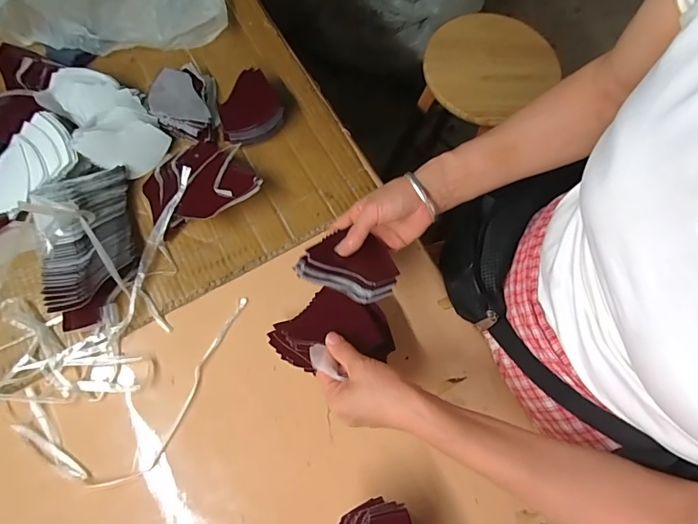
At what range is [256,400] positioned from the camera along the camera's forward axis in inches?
19.10

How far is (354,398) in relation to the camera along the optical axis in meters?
0.384

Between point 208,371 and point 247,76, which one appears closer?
point 208,371

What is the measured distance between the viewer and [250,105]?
570 mm

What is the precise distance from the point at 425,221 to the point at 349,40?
125.9 centimetres

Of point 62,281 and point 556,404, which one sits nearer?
point 556,404

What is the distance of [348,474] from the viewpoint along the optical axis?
461 millimetres

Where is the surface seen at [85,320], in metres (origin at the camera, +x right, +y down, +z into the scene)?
(-0.305, 0.067, 0.487)

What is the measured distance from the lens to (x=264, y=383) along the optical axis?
0.491m

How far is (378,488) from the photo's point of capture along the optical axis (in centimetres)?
45.5

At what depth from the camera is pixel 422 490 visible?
1.484 ft

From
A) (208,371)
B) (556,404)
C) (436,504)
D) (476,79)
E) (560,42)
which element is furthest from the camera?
(560,42)

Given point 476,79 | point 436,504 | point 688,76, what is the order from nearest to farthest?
point 688,76, point 436,504, point 476,79

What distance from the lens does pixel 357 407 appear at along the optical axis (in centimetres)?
37.9

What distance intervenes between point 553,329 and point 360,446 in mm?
245

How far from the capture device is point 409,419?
359 millimetres

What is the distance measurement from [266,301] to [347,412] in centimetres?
18.7

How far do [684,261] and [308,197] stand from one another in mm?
420

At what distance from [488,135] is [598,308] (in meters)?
0.202

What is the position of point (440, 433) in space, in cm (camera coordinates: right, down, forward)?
(7.6, 14.3, 35.0)

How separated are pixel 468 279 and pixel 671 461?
0.232 m

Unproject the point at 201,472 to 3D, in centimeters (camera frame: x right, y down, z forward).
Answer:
(-16.1, 23.0, 45.9)

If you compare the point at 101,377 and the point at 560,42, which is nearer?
the point at 101,377
